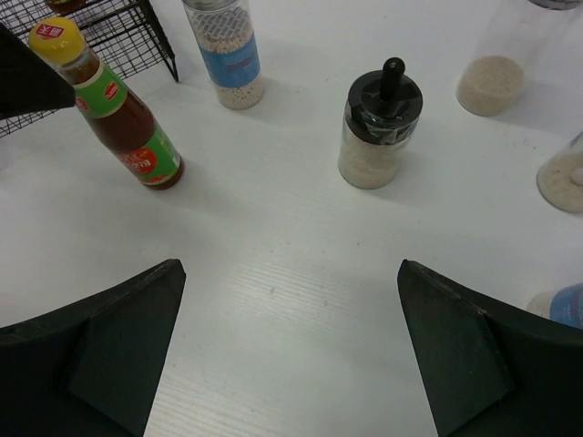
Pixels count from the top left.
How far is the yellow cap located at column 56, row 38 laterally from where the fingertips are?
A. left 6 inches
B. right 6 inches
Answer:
A. left 6 inches
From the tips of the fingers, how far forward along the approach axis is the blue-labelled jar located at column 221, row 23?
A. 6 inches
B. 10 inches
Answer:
B. 10 inches
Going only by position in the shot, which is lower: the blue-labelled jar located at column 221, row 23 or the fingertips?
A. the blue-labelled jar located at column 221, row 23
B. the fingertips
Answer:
B. the fingertips
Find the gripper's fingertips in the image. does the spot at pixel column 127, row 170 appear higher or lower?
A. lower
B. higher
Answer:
B. higher
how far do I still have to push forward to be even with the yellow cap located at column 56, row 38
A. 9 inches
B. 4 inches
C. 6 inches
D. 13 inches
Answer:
C. 6 inches
